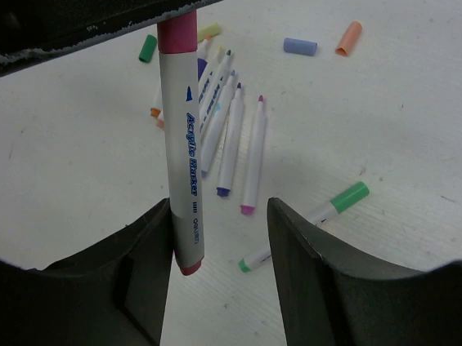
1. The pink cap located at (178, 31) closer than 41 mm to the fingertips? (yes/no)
no
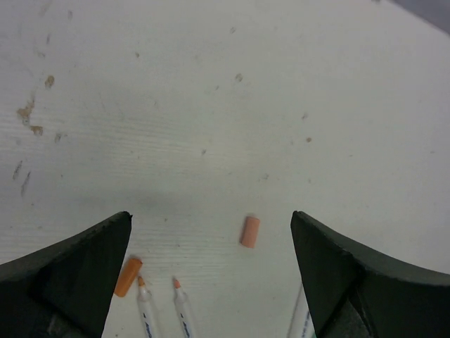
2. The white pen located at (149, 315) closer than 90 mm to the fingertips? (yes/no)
no
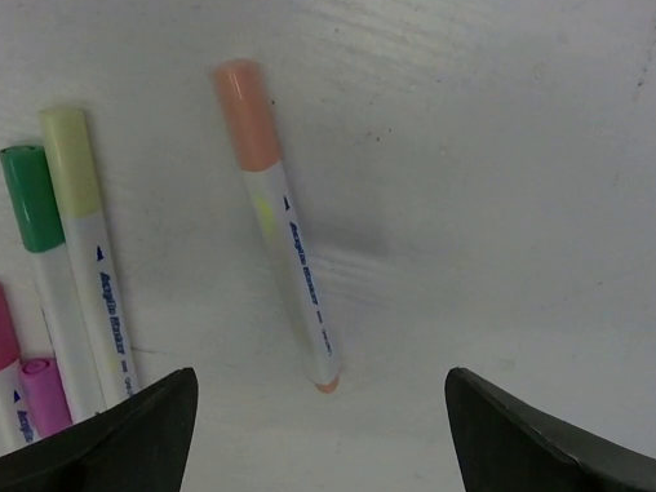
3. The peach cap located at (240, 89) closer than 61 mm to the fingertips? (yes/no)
no
